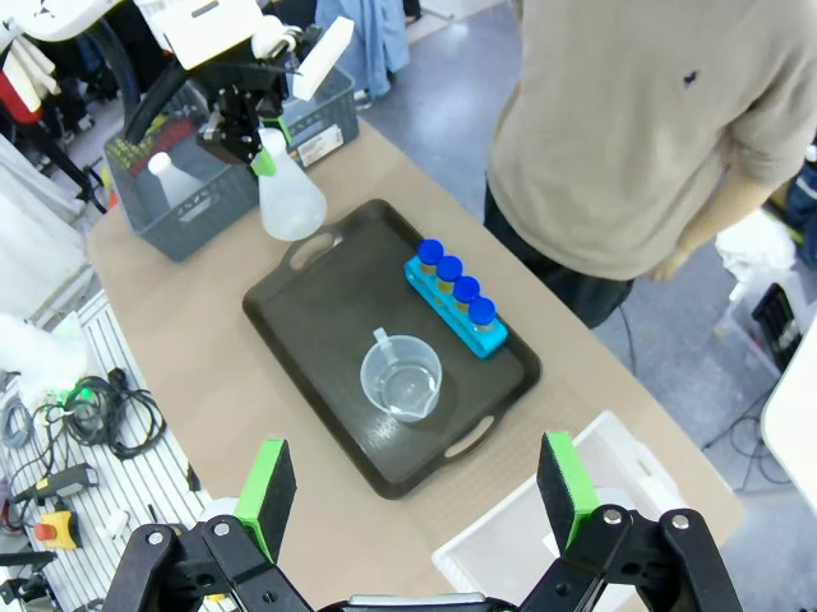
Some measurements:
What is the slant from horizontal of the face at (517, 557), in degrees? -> 2 deg
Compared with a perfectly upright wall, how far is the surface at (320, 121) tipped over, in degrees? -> 4 deg
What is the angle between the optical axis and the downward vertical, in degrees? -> 22 deg
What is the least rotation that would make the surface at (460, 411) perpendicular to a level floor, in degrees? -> 89 deg
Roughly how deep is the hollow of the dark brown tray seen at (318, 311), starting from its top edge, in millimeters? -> 21 millimetres
